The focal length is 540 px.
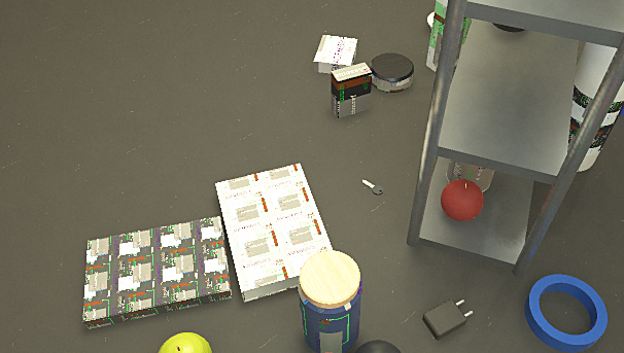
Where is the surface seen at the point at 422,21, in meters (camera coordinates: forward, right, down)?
(1.168, 0.243, -0.341)

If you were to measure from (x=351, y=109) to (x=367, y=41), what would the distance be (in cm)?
22.6

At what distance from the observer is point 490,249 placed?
0.764 m

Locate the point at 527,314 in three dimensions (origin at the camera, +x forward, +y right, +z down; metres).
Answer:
(0.704, 0.289, 0.185)

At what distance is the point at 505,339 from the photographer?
2.276ft

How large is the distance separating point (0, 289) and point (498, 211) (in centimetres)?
71.6

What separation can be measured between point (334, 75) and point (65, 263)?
1.639 feet

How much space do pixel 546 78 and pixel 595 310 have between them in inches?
12.52

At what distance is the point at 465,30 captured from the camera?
3.299 ft

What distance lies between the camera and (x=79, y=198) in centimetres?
87.8

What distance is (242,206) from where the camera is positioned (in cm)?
81.8

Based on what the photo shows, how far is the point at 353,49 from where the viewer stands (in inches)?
41.81

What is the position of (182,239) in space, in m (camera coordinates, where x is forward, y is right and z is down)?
(0.792, -0.183, 0.089)

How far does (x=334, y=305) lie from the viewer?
588 millimetres

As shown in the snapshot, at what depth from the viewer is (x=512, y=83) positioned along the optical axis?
70.6cm

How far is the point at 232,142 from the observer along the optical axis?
0.946 m
